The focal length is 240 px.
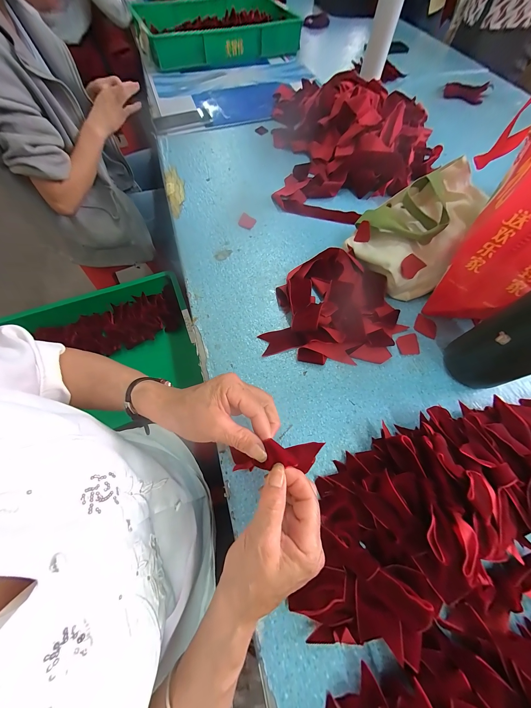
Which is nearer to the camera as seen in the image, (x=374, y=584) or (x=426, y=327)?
(x=374, y=584)

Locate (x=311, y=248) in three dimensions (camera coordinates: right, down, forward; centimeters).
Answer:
(9.0, -20.8, 46.6)

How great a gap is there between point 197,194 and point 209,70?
679 millimetres

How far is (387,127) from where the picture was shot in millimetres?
505

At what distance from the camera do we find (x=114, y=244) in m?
0.731

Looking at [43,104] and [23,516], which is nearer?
[23,516]

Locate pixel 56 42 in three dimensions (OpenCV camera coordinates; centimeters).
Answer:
(-46.8, -69.7, 52.9)

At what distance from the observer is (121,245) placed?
0.741 meters

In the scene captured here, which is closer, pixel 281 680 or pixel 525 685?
pixel 525 685

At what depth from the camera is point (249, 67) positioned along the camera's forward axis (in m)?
0.814

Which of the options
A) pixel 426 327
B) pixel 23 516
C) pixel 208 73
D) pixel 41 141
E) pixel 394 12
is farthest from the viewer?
pixel 208 73

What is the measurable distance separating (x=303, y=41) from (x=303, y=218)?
3.659 ft

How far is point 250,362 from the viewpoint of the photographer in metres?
0.363

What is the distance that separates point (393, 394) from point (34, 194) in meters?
0.887

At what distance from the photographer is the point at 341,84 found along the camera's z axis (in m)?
0.591

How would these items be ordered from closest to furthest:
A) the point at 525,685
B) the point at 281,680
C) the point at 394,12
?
the point at 525,685 < the point at 281,680 < the point at 394,12

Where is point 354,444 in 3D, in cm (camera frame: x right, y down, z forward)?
(11.9, 12.1, 31.4)

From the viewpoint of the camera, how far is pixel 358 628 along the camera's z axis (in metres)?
0.227

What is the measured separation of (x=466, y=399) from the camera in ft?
1.121

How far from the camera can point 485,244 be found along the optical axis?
0.988 ft

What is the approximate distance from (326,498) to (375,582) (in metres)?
0.079

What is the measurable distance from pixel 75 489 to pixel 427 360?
0.451m

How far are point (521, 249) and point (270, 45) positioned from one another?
1.122 meters
